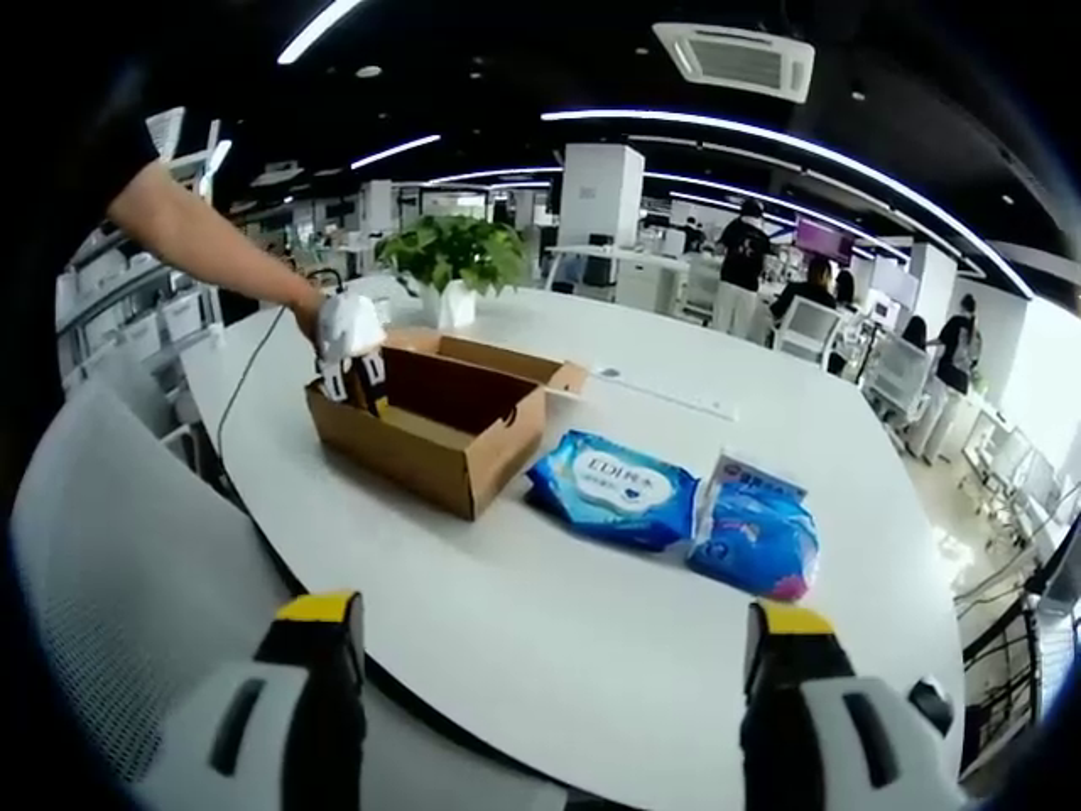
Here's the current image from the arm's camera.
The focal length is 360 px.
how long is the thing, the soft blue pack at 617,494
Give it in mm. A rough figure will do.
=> Approx. 168 mm
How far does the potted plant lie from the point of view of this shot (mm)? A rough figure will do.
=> Approx. 729 mm
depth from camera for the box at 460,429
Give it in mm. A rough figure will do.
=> Approx. 480 mm
